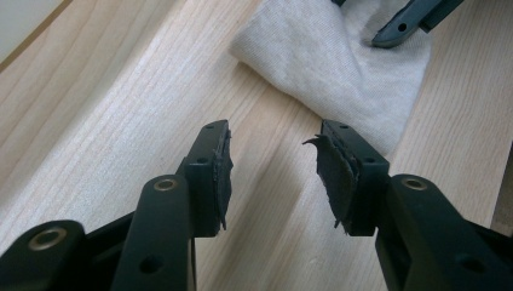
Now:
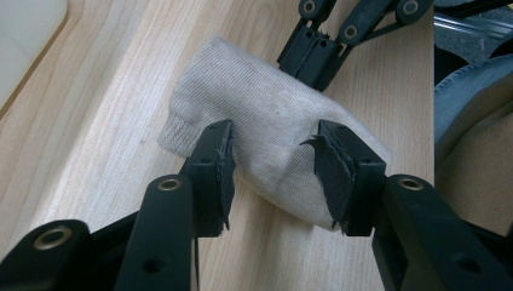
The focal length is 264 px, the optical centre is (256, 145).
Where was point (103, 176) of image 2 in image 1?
[195, 44]
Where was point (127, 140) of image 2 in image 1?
[223, 17]
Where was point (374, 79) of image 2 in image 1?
[476, 27]
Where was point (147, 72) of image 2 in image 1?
out of view
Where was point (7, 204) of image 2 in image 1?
[105, 44]
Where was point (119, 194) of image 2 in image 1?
[208, 64]
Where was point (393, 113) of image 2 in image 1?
[487, 65]
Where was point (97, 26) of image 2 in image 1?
out of view
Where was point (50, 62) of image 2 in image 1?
out of view
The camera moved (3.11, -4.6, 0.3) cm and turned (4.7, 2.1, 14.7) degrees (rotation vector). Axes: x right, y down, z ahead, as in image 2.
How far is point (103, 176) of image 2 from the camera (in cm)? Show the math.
Same point in image 1: (195, 44)
Lens distortion: small
Without the rotation = (195, 44) rotated by (-4.7, -2.1, -14.7) degrees = (166, 86)
Disparity in y = 86 − 176 = -90 px
Pixels from centre = 86 − 145 = -59 px
Depth = (focal length × move down − pixels from centre × move ahead) ÷ disparity = (264 × (-4.6) − (-59) × 0.3) ÷ (-90) = (-1214.4 − (-17.7)) ÷ (-90) = -1196.7 ÷ (-90) = 13.3 cm
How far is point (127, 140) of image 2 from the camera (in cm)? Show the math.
Same point in image 1: (223, 17)
Lens distortion: small
Without the rotation = (223, 17) rotated by (-4.7, -2.1, -14.7) degrees = (187, 55)
Disparity in y = 55 − 140 = -85 px
Pixels from centre = 55 − 145 = -90 px
Depth = (focal length × move down − pixels from centre × move ahead) ÷ disparity = (264 × (-4.6) − (-90) × 0.3) ÷ (-85) = (-1214.4 − (-27)) ÷ (-85) = -1187.4 ÷ (-85) = 14.0 cm
